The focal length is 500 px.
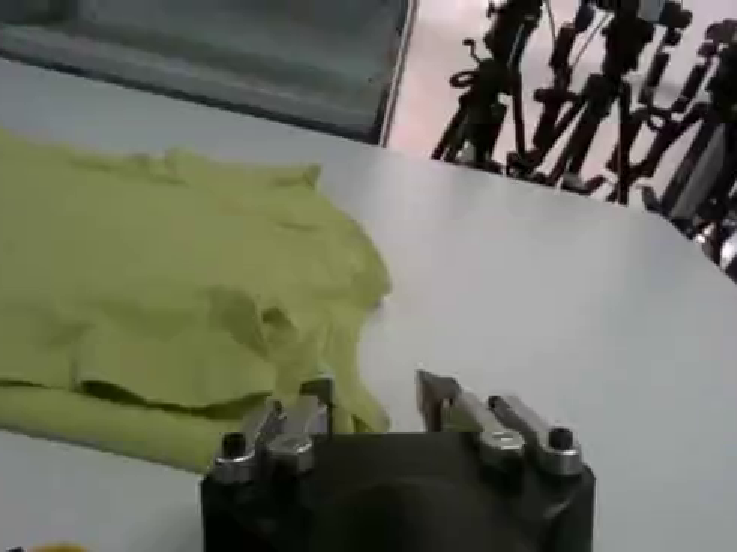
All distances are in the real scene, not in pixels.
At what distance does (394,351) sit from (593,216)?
1.378ft

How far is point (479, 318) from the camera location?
0.352 meters

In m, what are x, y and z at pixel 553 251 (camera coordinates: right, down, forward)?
(0.181, -0.024, 0.486)

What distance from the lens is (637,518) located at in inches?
8.96

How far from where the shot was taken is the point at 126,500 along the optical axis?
0.615ft

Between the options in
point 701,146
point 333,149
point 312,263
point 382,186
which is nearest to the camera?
point 312,263

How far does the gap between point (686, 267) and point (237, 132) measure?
0.529m

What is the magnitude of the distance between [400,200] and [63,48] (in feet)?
3.279

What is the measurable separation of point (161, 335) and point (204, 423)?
69 millimetres

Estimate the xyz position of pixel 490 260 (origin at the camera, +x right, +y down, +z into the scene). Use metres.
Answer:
(0.107, -0.014, 0.438)

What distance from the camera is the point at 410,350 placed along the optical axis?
30.4 cm

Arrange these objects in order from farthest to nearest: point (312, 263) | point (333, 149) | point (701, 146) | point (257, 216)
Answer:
point (701, 146), point (333, 149), point (257, 216), point (312, 263)

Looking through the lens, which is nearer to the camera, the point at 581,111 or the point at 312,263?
the point at 312,263

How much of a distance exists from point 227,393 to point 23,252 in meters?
0.178

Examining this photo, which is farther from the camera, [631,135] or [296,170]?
[631,135]

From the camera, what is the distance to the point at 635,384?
321mm

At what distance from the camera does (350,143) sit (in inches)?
26.13

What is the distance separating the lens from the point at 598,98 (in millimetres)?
1164

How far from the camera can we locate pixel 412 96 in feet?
4.585

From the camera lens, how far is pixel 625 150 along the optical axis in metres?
1.241

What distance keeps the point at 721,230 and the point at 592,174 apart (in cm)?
36.2

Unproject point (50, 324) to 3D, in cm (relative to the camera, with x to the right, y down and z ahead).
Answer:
(-16.5, 2.5, 25.6)

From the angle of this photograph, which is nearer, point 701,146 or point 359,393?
point 359,393
